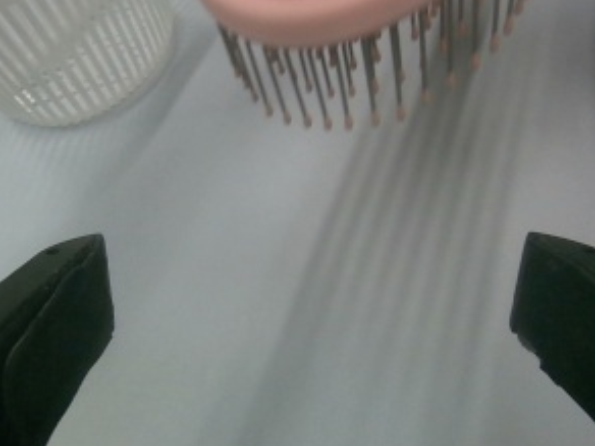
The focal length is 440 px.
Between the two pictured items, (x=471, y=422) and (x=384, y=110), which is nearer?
(x=471, y=422)

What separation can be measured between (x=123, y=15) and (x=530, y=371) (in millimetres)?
250

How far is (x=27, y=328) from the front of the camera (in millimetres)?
61

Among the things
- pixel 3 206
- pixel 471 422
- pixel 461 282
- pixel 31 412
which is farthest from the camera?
pixel 3 206

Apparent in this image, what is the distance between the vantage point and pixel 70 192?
0.229 metres

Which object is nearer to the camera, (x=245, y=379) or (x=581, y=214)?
(x=245, y=379)

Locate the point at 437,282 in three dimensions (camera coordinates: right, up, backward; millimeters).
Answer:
(62, -26, -202)

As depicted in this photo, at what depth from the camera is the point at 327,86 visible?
0.825 ft

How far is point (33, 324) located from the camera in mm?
62

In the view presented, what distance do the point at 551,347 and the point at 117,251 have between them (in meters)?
0.187

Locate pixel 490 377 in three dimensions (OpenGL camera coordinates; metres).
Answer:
(0.078, -0.063, -0.184)

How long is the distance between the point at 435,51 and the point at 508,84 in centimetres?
4.5

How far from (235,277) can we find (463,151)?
13.3 centimetres

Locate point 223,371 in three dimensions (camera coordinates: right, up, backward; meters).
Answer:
(-0.032, -0.063, -0.186)

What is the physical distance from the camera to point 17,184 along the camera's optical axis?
9.15 inches

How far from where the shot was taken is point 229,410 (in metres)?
0.179

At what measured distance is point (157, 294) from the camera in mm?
202

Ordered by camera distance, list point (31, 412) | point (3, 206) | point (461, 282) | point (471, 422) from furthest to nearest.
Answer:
point (3, 206) > point (461, 282) > point (471, 422) > point (31, 412)

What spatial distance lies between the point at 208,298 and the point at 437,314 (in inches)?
3.98

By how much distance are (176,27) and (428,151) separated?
0.589ft

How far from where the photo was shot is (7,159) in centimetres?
23.9

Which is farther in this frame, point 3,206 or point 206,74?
point 206,74

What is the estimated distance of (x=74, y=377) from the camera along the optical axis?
73 millimetres
